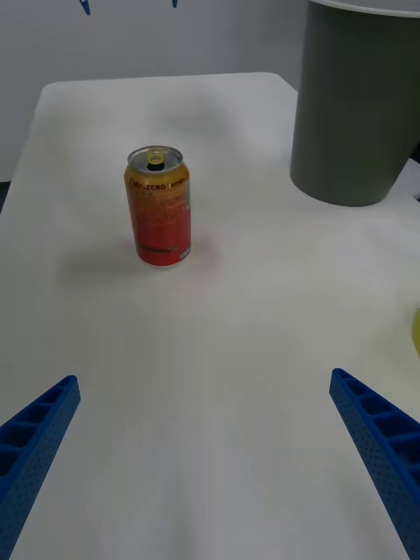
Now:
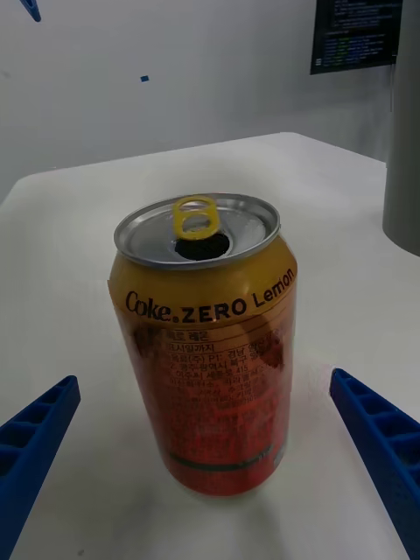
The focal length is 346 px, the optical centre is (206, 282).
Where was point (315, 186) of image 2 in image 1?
[267, 130]
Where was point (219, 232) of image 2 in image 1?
[162, 162]
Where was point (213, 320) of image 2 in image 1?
[154, 190]
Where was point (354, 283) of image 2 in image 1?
[255, 198]
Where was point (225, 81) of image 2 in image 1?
out of view
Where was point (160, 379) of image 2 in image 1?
[138, 209]
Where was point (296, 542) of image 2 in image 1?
[182, 281]
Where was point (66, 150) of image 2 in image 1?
[76, 48]
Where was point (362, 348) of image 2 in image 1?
[241, 228]
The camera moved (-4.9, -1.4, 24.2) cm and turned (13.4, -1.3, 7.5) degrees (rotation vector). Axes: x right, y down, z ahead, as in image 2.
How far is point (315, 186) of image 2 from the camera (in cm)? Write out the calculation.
In image 1: (267, 130)
Lens distortion: small
Corrected for the turn = (267, 130) rotated by (-13.4, 1.3, -7.5) degrees = (257, 212)
Parallax in x = 257 − 315 = -58 px
Pixels from centre = 257 − 206 = 51 px
Depth = (focal length × move right − pixels from centre × move ahead) ÷ parallax = (346 × (-4.9) − 51 × 24.2) ÷ (-58) = (-1695.4 − 1234.2) ÷ (-58) = -2929.6 ÷ (-58) = 50.5 cm
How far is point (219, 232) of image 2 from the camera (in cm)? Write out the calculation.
In image 1: (162, 162)
Lens distortion: small
Corrected for the turn = (162, 162) rotated by (-13.4, 1.3, -7.5) degrees = (163, 253)
Parallax in x = 163 − 219 = -56 px
Pixels from centre = 163 − 206 = -43 px
Depth = (focal length × move right − pixels from centre × move ahead) ÷ parallax = (346 × (-4.9) − (-43) × 24.2) ÷ (-56) = (-1695.4 − (-1040.6)) ÷ (-56) = -654.8 ÷ (-56) = 11.7 cm
